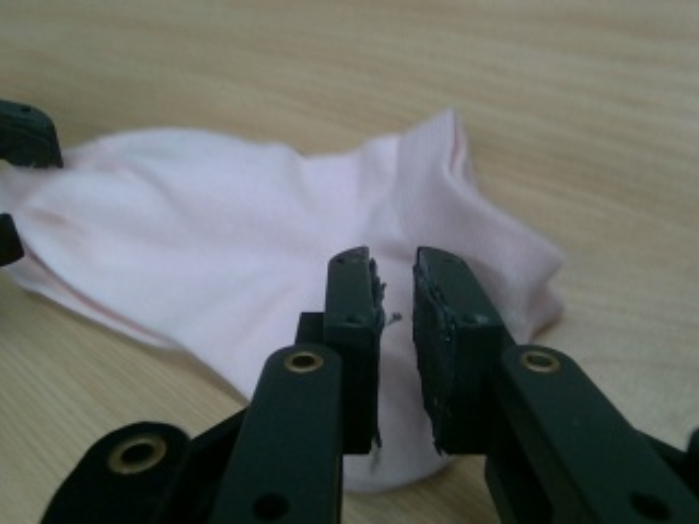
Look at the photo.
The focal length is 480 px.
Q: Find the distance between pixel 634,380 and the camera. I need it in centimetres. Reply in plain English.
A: From where the picture was taken, pixel 634,380 is about 10.2 cm away.
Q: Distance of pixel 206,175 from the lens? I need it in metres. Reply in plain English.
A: Pixel 206,175 appears at a camera distance of 0.157 m.
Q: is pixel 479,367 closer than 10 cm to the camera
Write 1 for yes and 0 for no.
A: 1
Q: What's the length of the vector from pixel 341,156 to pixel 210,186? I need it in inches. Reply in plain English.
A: Measured in 3D, the distance from pixel 341,156 to pixel 210,186 is 1.7 in.
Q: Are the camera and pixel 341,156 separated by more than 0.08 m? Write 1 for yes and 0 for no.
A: 1
